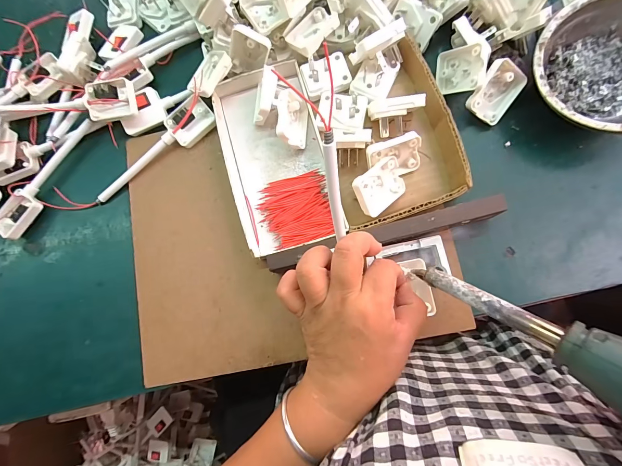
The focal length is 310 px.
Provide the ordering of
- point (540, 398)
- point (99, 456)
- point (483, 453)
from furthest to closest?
point (99, 456) → point (540, 398) → point (483, 453)

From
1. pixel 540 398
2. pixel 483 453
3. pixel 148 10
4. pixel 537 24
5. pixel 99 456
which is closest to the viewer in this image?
pixel 483 453

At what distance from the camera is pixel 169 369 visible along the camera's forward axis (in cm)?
29.6

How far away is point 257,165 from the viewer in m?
0.315

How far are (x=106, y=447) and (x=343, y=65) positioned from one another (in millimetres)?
828

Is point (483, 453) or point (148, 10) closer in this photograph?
point (483, 453)

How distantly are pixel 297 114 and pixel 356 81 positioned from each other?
0.218ft

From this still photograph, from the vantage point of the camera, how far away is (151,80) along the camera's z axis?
33.8 centimetres

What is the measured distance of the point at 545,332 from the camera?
173 mm

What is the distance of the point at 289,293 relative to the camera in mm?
233

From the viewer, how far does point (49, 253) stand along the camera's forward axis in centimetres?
33.1

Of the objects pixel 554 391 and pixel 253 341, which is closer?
pixel 554 391

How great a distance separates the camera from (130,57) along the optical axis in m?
0.336

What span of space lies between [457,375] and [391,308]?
90mm

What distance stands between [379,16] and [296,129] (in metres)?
0.134

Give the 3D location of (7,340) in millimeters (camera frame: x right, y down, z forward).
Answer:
(-312, 111, 316)

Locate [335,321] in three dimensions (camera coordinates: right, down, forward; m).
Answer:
(0.017, 0.063, 0.219)

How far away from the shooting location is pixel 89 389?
12.08 inches

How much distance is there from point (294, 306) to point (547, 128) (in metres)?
0.295

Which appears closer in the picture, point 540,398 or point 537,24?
point 540,398

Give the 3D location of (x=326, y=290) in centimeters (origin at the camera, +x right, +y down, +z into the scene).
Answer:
(1.1, 4.2, 22.4)

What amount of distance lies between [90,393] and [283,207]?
10.55 inches

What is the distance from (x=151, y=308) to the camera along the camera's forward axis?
30.7 cm
